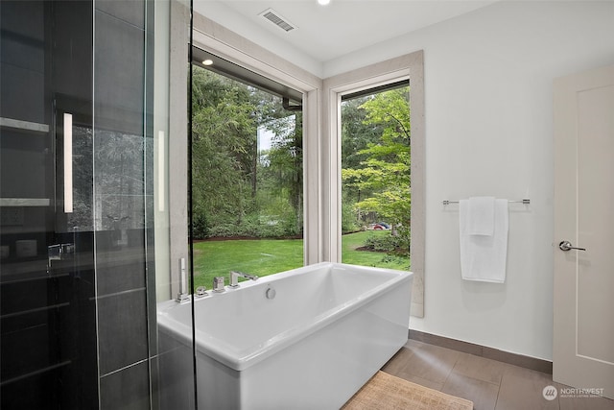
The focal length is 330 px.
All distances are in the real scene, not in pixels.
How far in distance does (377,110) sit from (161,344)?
300 cm

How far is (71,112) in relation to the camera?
1.88ft

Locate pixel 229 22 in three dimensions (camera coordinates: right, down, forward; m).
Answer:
(-0.59, -1.40, 2.50)

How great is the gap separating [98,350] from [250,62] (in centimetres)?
259

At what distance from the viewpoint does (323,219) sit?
346 centimetres

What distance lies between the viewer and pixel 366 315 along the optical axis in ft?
6.66

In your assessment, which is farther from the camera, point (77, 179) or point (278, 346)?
point (278, 346)

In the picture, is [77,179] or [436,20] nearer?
[77,179]

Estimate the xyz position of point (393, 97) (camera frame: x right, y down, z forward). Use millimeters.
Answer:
(844, -1044, 3164)

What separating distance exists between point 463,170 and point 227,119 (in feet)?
6.42

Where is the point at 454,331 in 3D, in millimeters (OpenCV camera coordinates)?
(1195, 1028, 2643)

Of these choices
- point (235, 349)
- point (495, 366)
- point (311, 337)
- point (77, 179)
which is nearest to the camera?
point (77, 179)

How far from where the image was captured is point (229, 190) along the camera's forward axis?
2.70 meters

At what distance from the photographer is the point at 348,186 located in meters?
3.46

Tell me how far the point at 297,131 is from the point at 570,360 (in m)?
2.83

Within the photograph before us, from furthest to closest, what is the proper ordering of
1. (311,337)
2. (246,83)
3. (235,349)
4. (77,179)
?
(246,83)
(311,337)
(235,349)
(77,179)

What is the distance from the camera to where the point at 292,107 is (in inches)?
131

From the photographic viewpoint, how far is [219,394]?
1.28 m

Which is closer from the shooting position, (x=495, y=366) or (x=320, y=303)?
(x=495, y=366)

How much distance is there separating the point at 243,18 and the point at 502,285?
2.87 m

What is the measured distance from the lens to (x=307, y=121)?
345 cm

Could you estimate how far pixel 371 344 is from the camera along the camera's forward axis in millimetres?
2127

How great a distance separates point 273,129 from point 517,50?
2.04 metres
